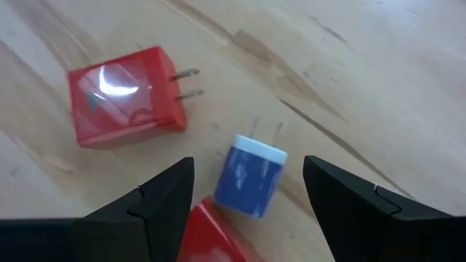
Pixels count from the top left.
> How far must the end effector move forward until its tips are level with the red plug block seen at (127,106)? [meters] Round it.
about 0.03 meters
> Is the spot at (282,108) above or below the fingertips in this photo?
above
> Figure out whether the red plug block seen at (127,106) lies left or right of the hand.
left
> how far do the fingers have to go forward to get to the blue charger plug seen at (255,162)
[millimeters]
about 14 millimeters
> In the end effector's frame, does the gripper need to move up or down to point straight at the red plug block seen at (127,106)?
up
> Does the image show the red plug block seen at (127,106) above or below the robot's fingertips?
above
